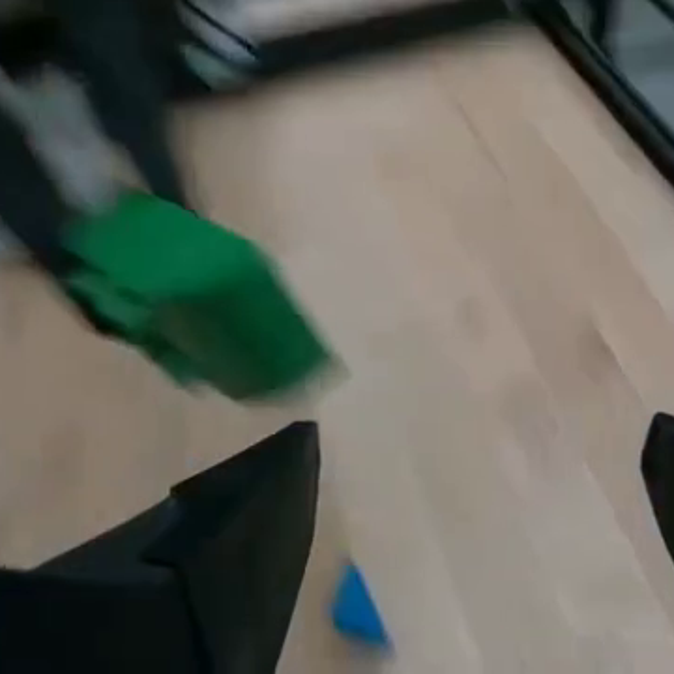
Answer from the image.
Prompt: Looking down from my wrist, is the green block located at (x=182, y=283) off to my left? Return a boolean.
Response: true

